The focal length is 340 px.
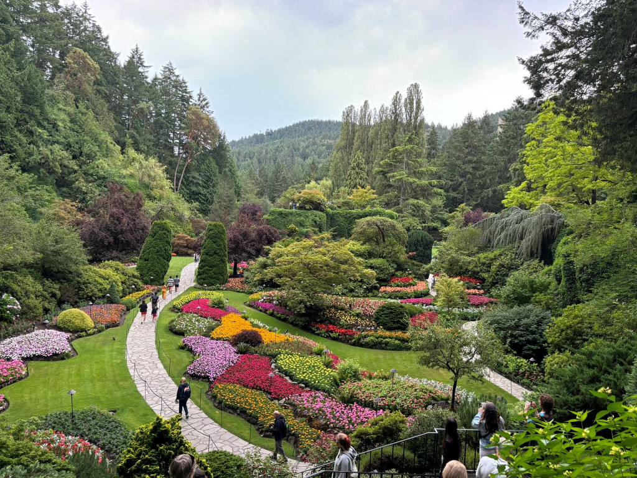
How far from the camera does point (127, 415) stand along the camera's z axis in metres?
9.33

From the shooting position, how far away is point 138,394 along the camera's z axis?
10453mm

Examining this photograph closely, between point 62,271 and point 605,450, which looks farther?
point 62,271

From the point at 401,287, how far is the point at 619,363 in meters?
18.9

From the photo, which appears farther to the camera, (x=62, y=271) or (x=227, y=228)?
(x=227, y=228)

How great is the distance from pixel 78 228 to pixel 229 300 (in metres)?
13.4

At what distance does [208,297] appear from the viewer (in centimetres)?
2055

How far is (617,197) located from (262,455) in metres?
15.3

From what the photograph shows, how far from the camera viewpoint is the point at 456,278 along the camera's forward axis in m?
21.7

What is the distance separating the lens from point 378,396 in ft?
34.9

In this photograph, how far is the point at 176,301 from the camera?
19.7 metres

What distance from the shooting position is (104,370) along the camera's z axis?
38.4 feet

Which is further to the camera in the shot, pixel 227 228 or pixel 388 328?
pixel 227 228

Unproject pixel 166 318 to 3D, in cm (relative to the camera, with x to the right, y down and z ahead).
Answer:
(-769, 401, 1741)

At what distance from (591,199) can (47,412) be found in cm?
2815

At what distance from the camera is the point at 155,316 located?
17047mm

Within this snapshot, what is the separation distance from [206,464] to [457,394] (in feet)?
28.5

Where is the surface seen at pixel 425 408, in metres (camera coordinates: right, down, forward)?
(3.21, 5.08, 10.31)

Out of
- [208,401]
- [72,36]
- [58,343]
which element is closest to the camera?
[208,401]

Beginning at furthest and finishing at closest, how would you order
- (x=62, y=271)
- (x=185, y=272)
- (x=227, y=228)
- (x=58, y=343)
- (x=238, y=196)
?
(x=238, y=196), (x=227, y=228), (x=185, y=272), (x=62, y=271), (x=58, y=343)

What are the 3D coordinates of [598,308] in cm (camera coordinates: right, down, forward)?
(842, 209, 1038)

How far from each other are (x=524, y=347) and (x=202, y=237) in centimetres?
2775

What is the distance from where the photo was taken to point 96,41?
4684 centimetres
